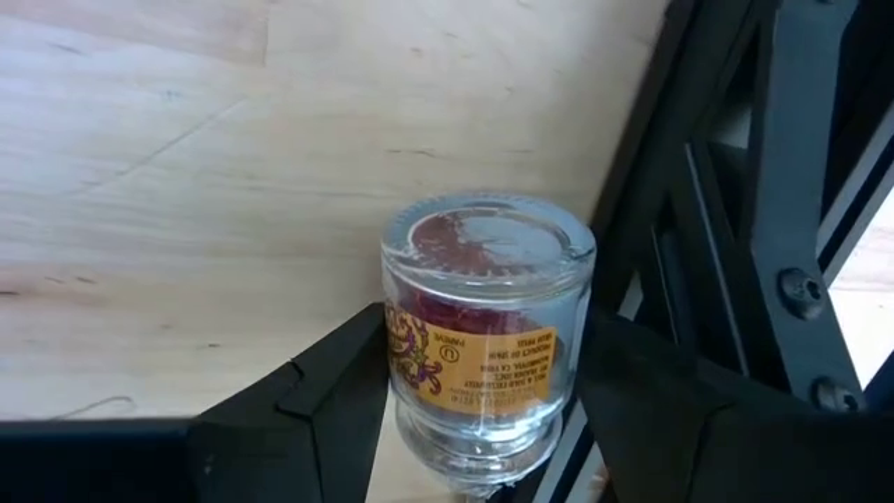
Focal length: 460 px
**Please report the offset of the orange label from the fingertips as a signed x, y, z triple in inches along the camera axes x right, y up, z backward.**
(-0.2, -0.1, 1.3)

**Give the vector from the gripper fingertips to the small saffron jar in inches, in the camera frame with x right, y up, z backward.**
(-0.1, 0.7, 1.2)

